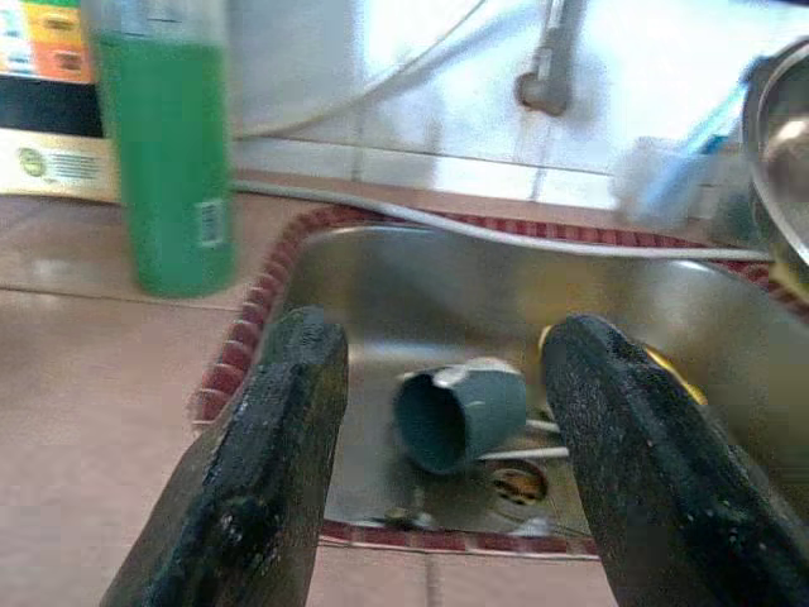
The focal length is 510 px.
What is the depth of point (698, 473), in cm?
6.1
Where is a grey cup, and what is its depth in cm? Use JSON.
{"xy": [462, 411], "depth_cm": 39.0}
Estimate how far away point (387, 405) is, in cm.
46.7
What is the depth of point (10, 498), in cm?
17.5
